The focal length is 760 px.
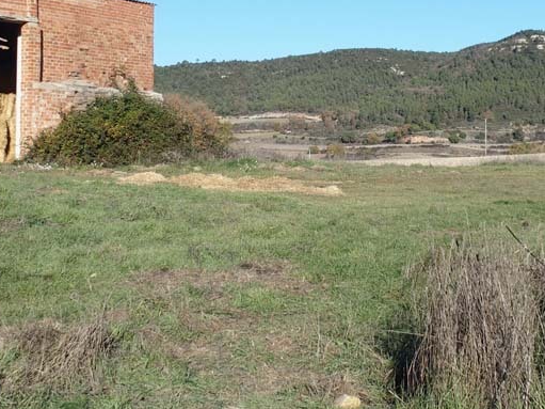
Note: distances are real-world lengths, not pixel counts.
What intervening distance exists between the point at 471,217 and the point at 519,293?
6989 mm

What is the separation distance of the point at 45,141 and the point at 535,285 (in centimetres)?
1820

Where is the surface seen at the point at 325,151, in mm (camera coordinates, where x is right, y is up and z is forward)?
(3080, 3067, 43169)

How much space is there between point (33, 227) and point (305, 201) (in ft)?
18.7

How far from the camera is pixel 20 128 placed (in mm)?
21457

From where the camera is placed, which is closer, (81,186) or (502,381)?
(502,381)

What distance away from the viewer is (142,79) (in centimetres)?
2411

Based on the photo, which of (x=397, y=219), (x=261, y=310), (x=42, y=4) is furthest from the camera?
(x=42, y=4)

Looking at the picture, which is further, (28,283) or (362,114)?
(362,114)

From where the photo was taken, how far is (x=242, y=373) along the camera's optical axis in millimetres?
5248

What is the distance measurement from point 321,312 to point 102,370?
2063mm

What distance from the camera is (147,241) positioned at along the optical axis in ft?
29.4

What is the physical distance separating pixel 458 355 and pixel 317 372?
1115 millimetres

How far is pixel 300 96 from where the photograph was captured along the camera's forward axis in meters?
77.2

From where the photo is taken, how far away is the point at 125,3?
75.9 feet

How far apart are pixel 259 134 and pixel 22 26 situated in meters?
35.0

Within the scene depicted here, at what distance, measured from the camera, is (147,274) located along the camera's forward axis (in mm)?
7525

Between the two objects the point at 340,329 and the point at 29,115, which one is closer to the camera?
the point at 340,329

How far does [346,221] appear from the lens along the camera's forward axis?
10.9m

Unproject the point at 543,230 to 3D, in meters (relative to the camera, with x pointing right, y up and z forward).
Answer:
(3.26, -0.31, 8.96)

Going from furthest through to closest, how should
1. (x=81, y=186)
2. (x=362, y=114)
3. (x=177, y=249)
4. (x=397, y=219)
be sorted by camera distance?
(x=362, y=114), (x=81, y=186), (x=397, y=219), (x=177, y=249)

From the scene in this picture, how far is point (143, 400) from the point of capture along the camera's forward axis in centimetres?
476

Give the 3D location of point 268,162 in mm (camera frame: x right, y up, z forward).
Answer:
(-106, 1385, 24874)
